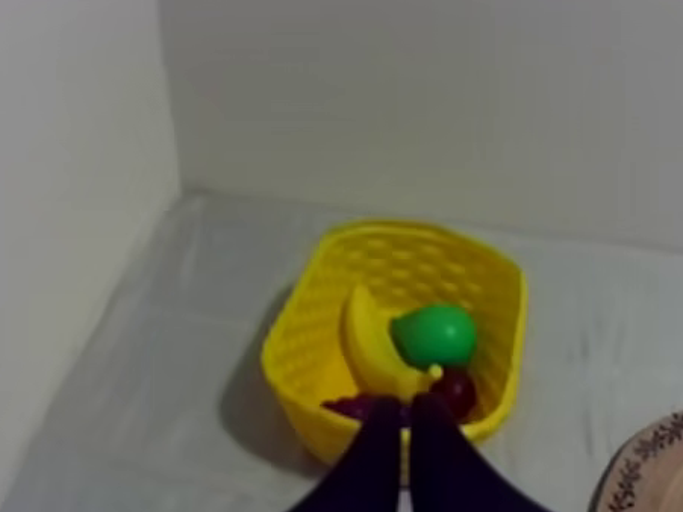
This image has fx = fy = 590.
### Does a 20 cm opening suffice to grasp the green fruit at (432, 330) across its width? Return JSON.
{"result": true}

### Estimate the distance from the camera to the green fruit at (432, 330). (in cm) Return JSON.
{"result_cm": 52.2}

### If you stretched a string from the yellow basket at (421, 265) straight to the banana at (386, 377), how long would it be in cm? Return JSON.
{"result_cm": 11.8}

